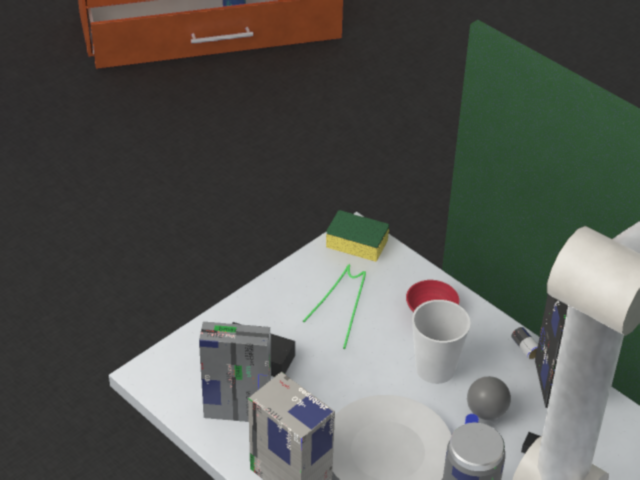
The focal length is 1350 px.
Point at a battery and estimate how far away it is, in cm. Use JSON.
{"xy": [525, 342], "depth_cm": 213.9}
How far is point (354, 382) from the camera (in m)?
2.10
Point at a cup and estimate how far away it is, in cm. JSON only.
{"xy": [443, 328], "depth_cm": 211.1}
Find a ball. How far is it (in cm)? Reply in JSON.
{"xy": [488, 398], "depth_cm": 200.9}
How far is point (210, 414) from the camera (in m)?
2.04
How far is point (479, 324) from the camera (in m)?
2.20
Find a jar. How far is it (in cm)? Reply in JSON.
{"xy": [475, 453], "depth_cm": 181.5}
